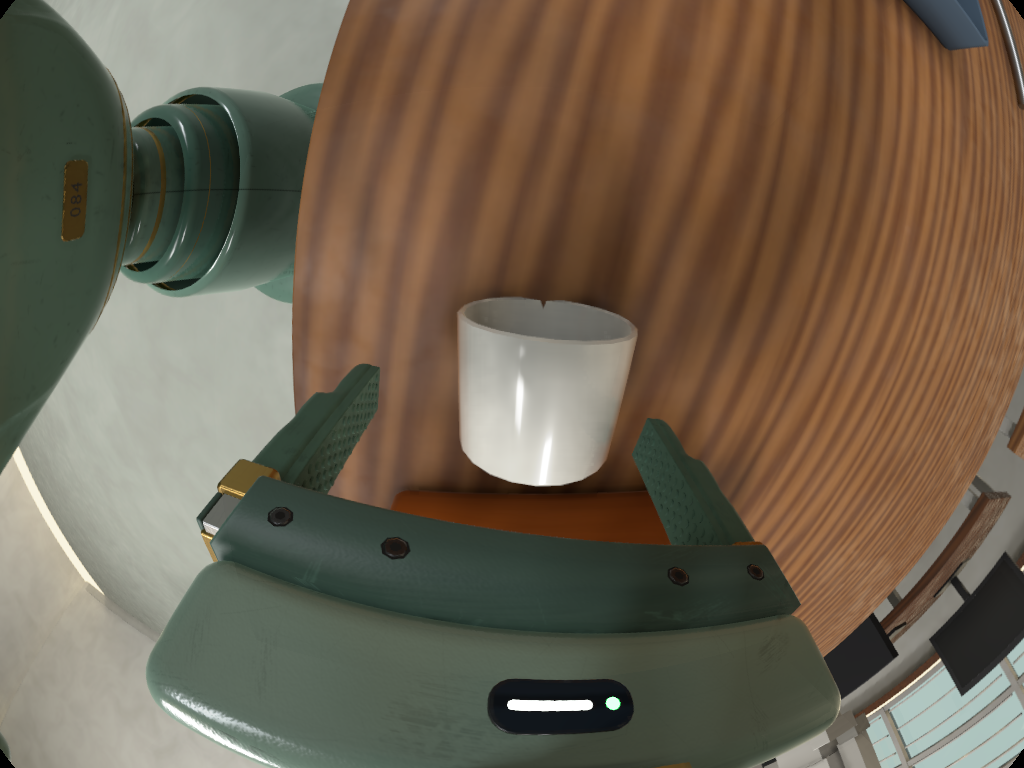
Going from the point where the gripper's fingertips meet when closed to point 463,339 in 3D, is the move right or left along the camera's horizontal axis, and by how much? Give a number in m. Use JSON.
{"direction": "left", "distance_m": 0.018}

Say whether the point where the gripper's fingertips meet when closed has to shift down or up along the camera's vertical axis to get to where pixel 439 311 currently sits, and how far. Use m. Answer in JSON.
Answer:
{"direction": "up", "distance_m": 0.048}

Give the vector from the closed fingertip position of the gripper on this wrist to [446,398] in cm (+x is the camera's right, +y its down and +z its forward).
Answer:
(-3.6, -0.5, 4.8)

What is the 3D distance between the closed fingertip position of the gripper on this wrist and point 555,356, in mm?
42

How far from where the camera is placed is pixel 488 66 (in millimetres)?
131

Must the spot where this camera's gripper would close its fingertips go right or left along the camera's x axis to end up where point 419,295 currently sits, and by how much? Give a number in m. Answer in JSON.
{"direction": "left", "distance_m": 0.046}

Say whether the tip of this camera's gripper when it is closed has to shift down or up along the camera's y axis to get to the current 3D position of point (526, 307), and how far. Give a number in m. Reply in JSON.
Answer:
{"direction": "up", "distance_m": 0.049}

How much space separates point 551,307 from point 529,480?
0.09 metres

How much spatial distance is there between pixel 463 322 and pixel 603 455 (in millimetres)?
77

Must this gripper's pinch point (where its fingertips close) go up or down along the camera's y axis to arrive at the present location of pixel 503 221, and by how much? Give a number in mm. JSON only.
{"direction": "up", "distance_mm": 87}

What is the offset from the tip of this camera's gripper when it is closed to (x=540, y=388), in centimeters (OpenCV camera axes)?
(0.9, -1.1, -2.9)

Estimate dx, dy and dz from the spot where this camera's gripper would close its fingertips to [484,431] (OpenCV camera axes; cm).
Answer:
(-1.1, 0.5, -1.3)

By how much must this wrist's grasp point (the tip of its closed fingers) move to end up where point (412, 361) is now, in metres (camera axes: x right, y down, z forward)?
(-0.052, -0.024, 0.039)

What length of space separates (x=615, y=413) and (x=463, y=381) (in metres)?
0.06

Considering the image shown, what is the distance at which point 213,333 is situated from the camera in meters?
0.95

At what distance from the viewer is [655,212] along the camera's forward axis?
0.16 meters

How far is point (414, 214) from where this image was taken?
16.1cm

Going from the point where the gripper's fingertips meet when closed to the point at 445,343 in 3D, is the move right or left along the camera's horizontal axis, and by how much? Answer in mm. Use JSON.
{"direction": "left", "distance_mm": 34}

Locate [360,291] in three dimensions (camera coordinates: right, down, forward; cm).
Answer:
(-7.6, -4.6, 17.6)

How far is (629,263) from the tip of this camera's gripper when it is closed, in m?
0.09
